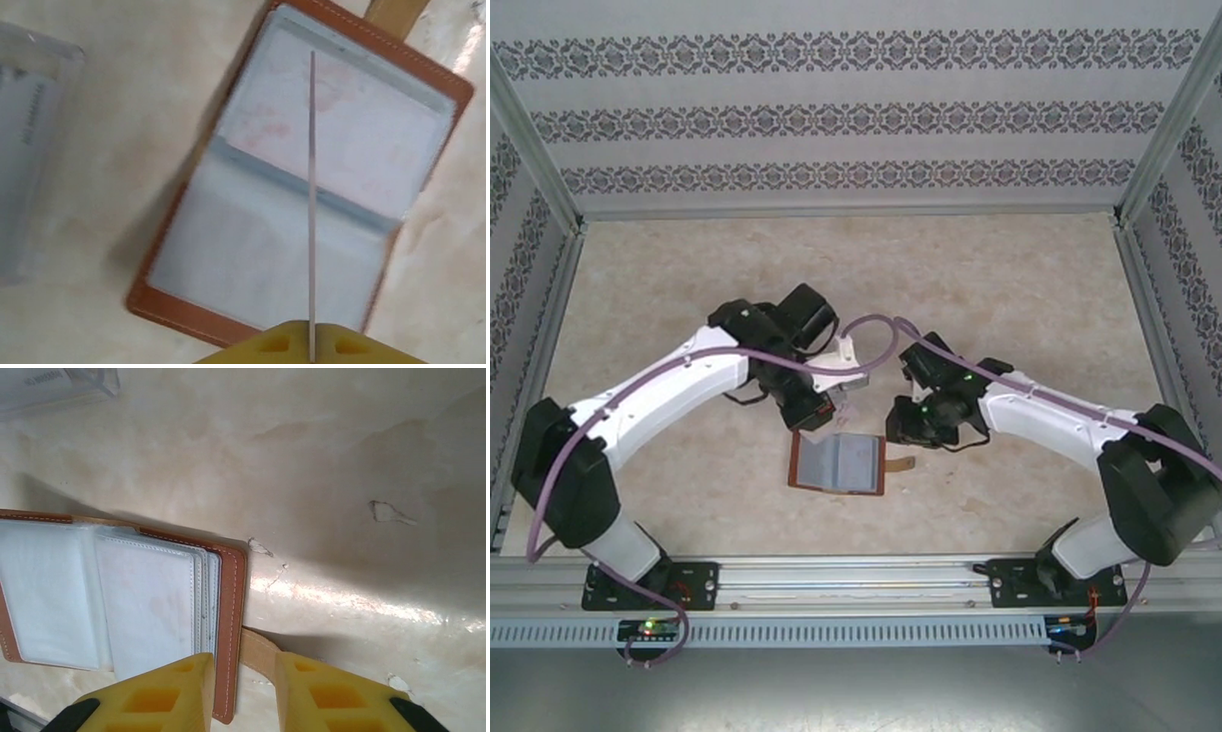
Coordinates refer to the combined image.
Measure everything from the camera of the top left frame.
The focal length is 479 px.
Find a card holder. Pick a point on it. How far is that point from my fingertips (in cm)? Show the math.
Where the fingertips would meet: at (313, 348), depth ≈ 9.4 cm
Card holder: at (354, 134), depth ≈ 21.3 cm
Forward = object depth − fingertip depth = 21.3 − 9.4 = 11.9 cm
Right of the fingertips ≈ 1.9 cm
Down from the fingertips ≈ -5.2 cm
Distance = √(forward² + right² + down²) = √(11.9² + 1.9² + (-5.2)²) = 13.1 cm
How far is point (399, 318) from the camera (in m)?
0.24
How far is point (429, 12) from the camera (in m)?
0.22
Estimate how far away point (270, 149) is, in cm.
20.6
